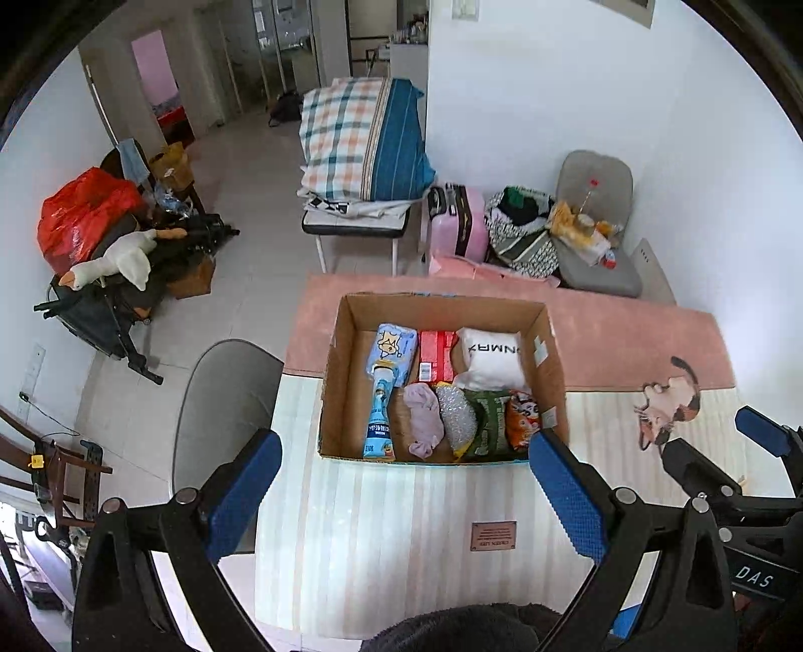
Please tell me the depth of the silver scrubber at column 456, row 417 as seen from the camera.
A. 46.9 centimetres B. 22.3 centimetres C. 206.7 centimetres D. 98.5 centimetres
A

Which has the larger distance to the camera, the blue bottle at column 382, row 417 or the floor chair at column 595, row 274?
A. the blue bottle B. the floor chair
B

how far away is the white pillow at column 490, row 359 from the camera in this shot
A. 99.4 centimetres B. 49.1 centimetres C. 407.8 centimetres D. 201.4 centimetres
B

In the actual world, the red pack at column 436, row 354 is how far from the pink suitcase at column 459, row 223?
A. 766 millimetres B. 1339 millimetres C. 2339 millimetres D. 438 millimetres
A

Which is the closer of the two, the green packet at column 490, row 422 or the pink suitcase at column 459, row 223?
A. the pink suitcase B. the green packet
B

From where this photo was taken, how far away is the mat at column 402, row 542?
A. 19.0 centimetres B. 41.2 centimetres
B

